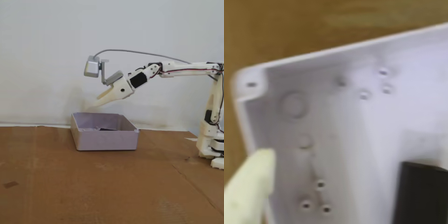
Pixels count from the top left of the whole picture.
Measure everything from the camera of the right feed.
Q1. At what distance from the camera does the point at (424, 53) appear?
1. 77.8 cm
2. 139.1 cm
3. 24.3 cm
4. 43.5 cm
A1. 3.

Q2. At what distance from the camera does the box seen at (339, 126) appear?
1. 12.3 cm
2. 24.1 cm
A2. 2.

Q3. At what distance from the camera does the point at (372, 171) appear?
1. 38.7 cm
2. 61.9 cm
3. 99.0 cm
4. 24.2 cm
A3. 4.

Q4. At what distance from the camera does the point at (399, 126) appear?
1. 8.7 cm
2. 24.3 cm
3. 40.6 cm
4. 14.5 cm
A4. 2.

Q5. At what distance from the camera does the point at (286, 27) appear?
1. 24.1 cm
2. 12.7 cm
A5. 1.

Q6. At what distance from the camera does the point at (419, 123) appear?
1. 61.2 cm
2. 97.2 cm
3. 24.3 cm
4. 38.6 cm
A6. 3.

